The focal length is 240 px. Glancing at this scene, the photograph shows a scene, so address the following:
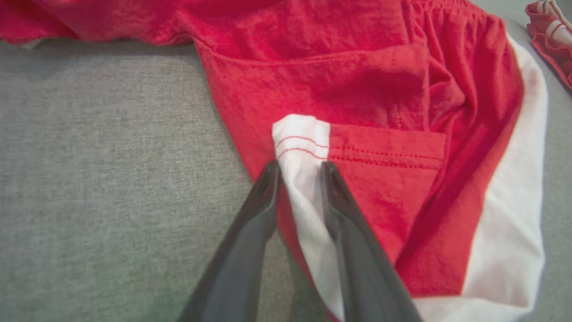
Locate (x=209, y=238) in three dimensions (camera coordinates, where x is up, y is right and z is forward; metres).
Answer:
(-0.031, -0.031, 0.097)

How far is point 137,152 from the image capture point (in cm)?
10.2

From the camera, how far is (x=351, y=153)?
0.355 feet

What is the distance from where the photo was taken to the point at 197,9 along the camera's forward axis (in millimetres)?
107

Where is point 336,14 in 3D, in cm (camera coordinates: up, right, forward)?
(6.5, 2.2, 10.3)

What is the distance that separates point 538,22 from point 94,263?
524mm

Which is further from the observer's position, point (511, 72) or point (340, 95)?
point (511, 72)

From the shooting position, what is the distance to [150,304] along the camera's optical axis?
0.085 meters

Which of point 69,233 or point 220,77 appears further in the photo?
point 220,77

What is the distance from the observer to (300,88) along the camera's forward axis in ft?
0.369

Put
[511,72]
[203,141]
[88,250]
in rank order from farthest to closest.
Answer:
1. [511,72]
2. [203,141]
3. [88,250]

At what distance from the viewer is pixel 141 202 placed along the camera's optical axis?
0.095 metres

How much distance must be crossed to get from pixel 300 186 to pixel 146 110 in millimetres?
80

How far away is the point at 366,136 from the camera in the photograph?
10.9 centimetres

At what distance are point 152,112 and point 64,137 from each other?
3.5cm

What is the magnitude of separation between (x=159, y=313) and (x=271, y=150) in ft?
0.245

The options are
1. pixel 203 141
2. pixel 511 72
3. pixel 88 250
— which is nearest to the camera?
pixel 88 250

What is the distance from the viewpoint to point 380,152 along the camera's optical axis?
0.348 ft

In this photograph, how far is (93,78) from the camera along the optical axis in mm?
111

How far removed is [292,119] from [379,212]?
2.25 inches

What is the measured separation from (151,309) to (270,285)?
4.4 cm

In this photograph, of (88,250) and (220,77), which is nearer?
(88,250)

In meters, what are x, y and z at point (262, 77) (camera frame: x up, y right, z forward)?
(0.040, -0.011, 0.112)
